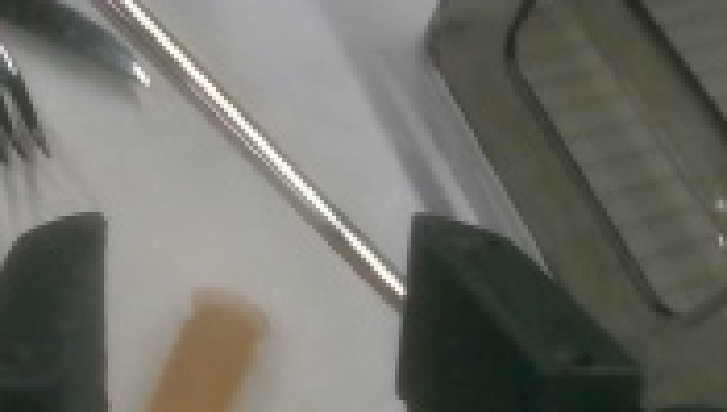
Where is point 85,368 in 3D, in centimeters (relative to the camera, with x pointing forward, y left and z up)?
(7.7, 2.5, -1.5)

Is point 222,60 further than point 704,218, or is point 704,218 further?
point 222,60

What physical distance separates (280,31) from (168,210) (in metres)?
0.073

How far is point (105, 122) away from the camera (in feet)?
0.811

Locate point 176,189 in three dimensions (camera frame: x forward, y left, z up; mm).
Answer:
(242, 51, 5)

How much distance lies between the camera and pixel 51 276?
8.3cm

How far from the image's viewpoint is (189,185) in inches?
9.60

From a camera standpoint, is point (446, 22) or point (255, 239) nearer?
point (255, 239)

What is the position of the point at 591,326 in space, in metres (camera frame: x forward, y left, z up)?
(0.080, -0.018, -0.010)

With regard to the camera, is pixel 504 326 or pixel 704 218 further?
pixel 704 218

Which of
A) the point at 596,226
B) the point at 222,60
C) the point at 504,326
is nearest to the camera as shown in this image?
the point at 504,326

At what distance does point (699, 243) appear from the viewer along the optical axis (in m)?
0.206

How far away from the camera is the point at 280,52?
275 millimetres

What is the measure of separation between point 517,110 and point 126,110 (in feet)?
0.349

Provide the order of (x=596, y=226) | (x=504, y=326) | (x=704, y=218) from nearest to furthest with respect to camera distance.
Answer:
(x=504, y=326)
(x=704, y=218)
(x=596, y=226)

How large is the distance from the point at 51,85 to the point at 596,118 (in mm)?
144

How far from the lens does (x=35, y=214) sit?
0.227m

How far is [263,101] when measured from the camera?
265 mm

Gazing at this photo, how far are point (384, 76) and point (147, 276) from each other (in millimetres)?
99

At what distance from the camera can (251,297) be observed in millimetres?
232

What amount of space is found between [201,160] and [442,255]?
16.8cm

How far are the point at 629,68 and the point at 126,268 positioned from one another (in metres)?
0.126

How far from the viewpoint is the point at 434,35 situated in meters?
0.282
